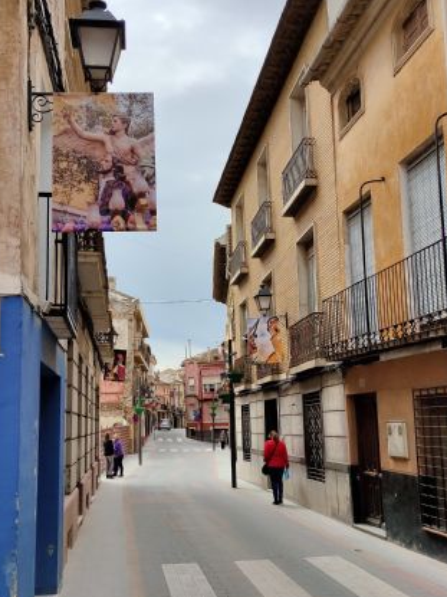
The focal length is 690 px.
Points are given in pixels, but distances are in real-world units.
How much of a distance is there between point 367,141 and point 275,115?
7938 mm

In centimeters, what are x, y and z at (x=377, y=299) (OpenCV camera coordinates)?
(256, 2, 1154)

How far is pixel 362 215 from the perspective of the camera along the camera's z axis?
1226 centimetres

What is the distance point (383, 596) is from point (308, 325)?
790cm

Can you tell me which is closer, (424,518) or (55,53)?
(55,53)

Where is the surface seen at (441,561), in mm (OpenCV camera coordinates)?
(2914, 3510, 9272)

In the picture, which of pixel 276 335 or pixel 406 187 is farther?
pixel 276 335

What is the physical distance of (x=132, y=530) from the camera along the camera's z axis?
12400 mm

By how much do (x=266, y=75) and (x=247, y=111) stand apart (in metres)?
2.15

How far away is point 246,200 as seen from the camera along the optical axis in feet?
79.2

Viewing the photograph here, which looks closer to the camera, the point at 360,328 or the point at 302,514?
the point at 360,328

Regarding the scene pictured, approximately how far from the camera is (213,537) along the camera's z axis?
37.8ft

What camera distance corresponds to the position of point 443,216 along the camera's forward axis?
8.96 m

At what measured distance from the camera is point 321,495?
14.6 metres

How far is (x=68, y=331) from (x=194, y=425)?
7304 centimetres

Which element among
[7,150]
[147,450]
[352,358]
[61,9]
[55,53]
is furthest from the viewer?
[147,450]

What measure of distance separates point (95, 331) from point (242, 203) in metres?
9.82

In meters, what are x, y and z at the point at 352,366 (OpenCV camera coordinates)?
(2.36, 1.23, 12.66)

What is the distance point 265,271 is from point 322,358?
7.85 m

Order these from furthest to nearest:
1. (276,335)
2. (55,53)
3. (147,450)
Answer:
(147,450) > (276,335) > (55,53)

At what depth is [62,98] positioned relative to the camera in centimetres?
580

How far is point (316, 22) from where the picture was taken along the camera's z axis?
1569 cm

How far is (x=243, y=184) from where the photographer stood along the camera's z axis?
2490 centimetres
